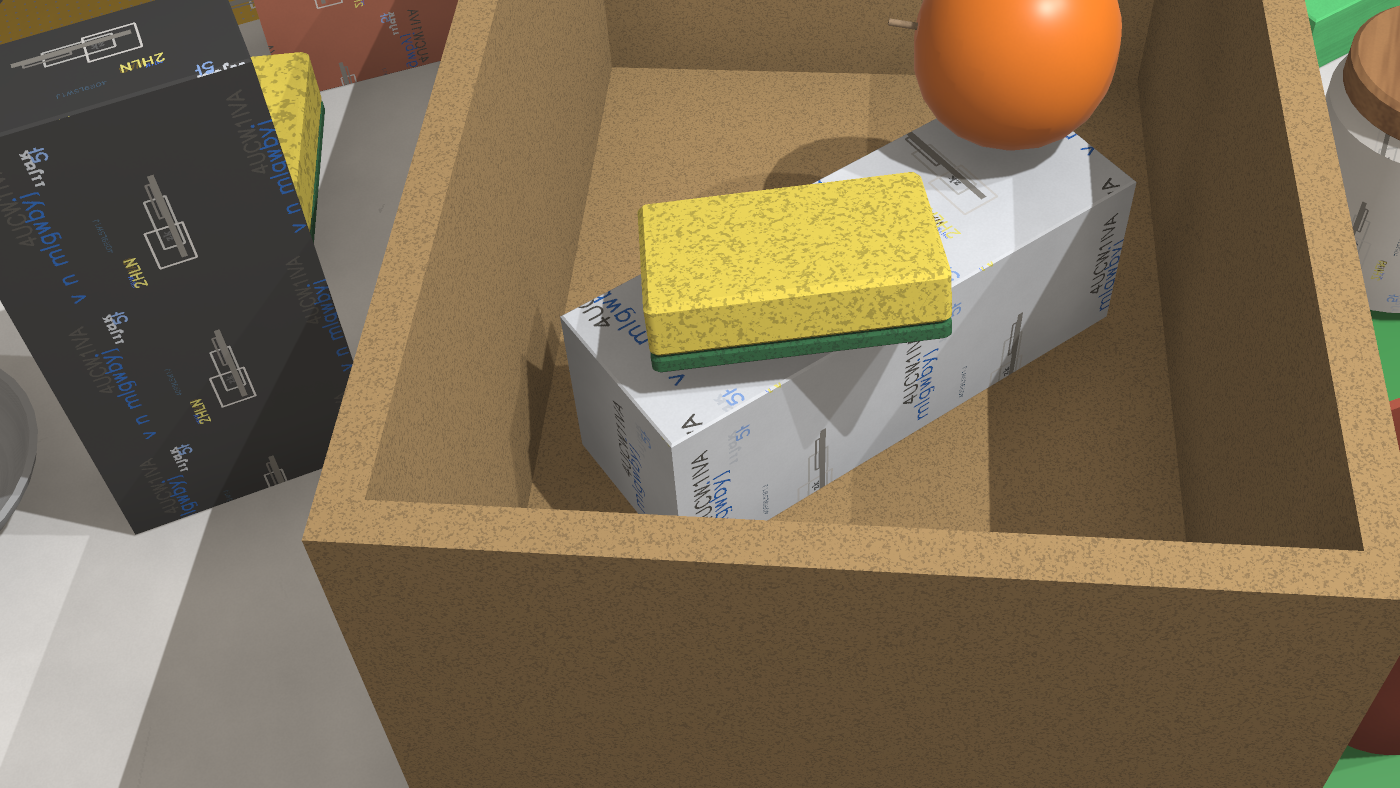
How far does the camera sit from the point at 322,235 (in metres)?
0.693

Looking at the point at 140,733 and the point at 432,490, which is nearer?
the point at 432,490

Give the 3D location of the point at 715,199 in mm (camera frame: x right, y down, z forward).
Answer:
(5, -65, 548)

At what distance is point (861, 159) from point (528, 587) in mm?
257

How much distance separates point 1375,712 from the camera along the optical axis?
1.644 feet

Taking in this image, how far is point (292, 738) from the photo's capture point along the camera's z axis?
0.547 meters

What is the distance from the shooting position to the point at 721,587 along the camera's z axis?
15.33 inches

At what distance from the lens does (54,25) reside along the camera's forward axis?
2202mm

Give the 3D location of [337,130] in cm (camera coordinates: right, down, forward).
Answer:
(-16.3, -11.8, 73.3)

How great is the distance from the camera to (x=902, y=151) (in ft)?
1.955

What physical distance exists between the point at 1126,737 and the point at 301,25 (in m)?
0.480

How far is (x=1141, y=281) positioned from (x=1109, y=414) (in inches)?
2.75

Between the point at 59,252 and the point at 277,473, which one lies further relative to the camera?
the point at 277,473

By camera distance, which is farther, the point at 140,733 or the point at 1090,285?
the point at 1090,285

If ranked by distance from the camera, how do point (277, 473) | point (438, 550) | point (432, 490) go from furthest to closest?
point (277, 473) > point (432, 490) > point (438, 550)

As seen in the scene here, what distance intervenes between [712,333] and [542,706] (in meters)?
0.131

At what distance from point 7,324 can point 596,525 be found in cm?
38.7

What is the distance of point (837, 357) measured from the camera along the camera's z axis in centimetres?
54.1

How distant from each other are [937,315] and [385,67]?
34.8cm

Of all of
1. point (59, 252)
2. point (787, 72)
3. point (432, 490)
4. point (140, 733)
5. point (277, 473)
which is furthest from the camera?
point (787, 72)

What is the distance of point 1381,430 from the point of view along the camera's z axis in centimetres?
39.5

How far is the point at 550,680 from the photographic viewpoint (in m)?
0.435

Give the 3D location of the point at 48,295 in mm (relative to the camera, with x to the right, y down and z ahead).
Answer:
(-201, -30, 505)
